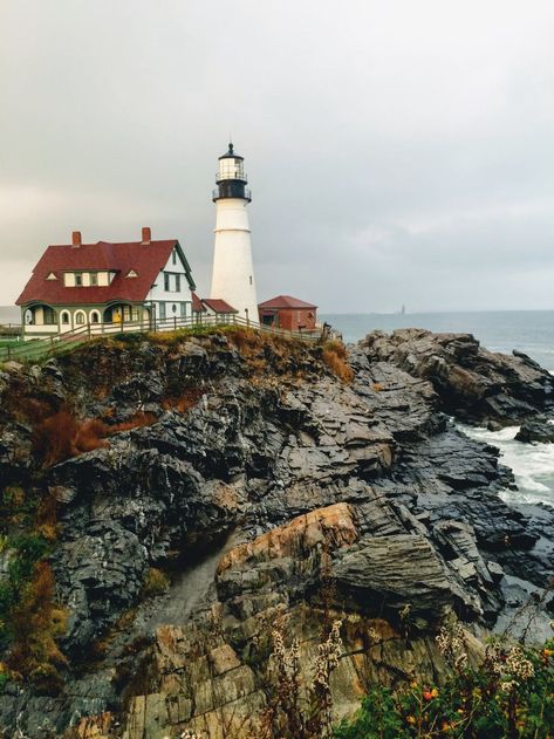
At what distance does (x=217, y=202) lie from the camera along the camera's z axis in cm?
4400

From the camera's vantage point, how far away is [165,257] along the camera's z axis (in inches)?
1490

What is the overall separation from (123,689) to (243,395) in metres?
16.3

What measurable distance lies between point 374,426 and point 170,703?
21239 mm

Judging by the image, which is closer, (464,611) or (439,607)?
(439,607)

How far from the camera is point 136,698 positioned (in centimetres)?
1375

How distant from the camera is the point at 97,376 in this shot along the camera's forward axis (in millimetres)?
27141

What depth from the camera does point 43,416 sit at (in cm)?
2381

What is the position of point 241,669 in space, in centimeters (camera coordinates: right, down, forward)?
(-88, 748, 1420)

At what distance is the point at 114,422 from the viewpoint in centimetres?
2588

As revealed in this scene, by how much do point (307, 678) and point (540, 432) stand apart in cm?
3567

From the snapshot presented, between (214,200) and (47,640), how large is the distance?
113 ft

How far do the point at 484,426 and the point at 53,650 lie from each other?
37744 millimetres

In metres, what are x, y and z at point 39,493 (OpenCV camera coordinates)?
(-9.12, 4.76, 21.84)

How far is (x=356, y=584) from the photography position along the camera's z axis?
15422mm

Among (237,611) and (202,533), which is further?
(202,533)

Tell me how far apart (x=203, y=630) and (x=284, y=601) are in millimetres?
2492

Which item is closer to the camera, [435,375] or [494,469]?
[494,469]

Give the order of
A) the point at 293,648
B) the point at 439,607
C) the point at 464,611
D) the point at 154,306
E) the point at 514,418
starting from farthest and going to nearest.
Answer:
the point at 514,418, the point at 154,306, the point at 464,611, the point at 439,607, the point at 293,648

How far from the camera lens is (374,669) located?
13.7 m

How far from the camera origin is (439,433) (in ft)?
125

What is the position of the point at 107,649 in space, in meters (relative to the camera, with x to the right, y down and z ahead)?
(-5.35, 8.82, 17.94)

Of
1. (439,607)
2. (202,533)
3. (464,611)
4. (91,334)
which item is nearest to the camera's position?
(439,607)
